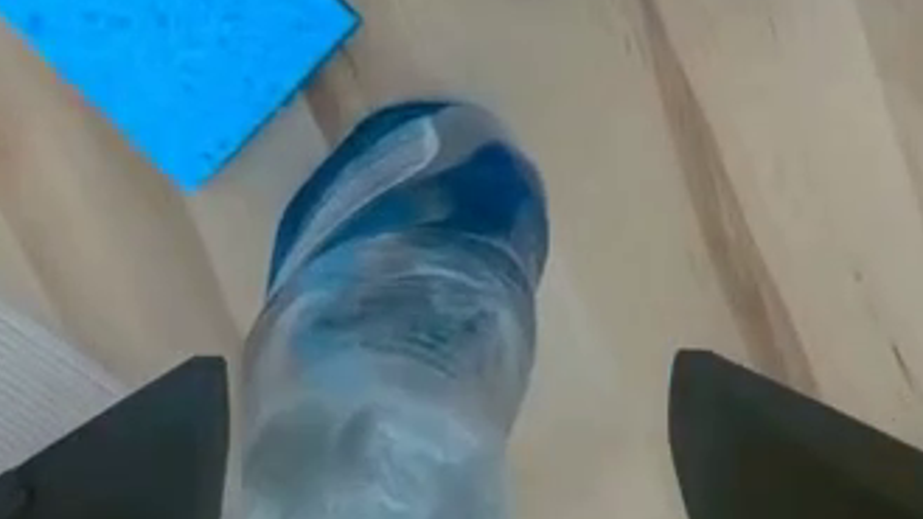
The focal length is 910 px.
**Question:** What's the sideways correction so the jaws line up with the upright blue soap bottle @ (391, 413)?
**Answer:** left by 0.8 cm

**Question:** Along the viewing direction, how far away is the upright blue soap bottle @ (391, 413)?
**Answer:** 10.1 cm

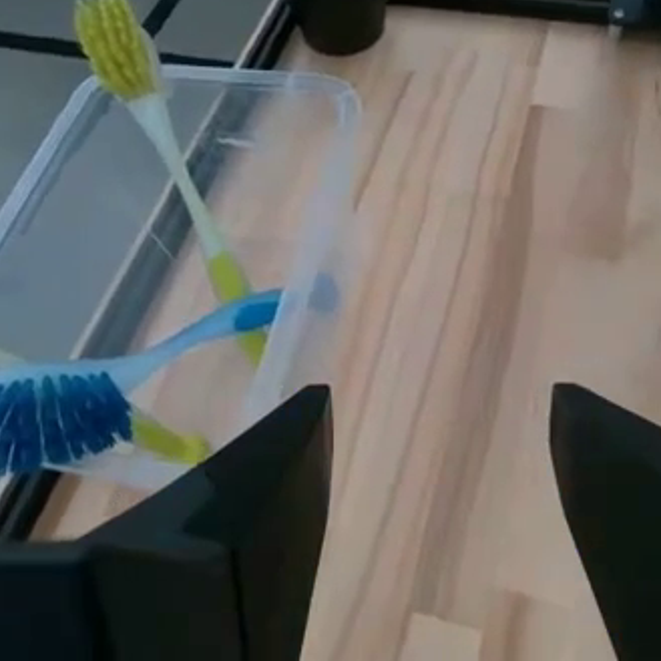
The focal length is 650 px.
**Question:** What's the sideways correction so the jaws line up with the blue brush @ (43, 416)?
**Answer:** left by 15.5 cm

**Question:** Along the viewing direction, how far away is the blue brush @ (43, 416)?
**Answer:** 27.1 cm

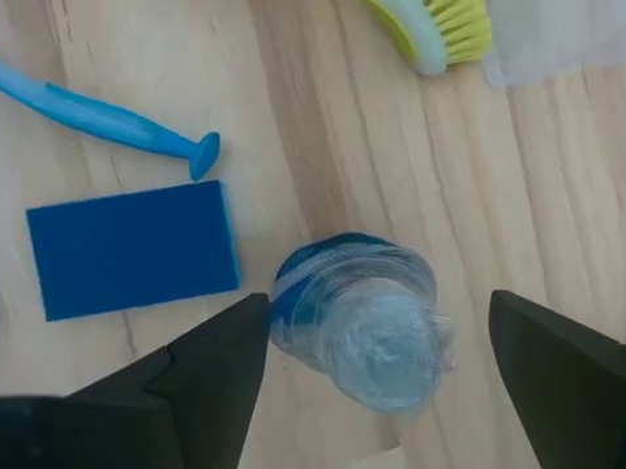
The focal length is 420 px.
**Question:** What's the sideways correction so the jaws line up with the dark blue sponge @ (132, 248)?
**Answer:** left by 12.6 cm

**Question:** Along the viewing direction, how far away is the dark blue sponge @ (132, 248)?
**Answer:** 23.2 cm

